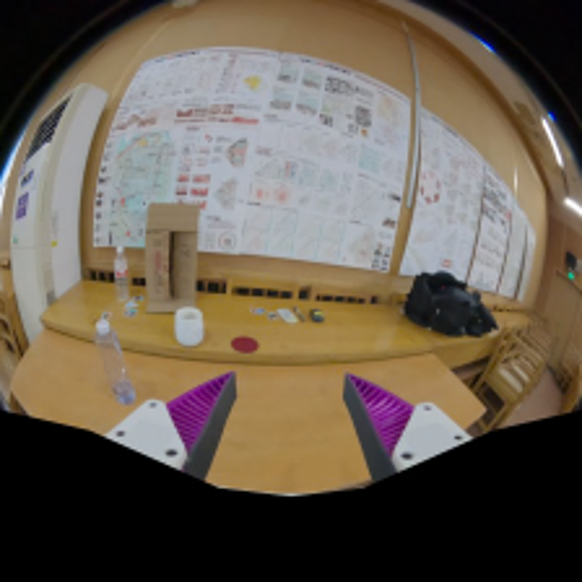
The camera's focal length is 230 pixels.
What's the distance from my viewpoint to the black bag at (448, 305)? Measure in cm.
Roughly 94.9 cm.
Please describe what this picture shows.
An open gripper with purple fingers faces wooden tables with plastic bottles, a cardboard box, a white cup-like container, a red disc and a black bag, with large printed posters on the wall behind.
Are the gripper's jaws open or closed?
The gripper's jaws are open.
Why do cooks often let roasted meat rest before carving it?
Resting helps the meat keep its juices when it is cut.
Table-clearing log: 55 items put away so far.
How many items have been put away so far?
So far, 55 items have been put away.
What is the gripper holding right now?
Nothing, it is empty
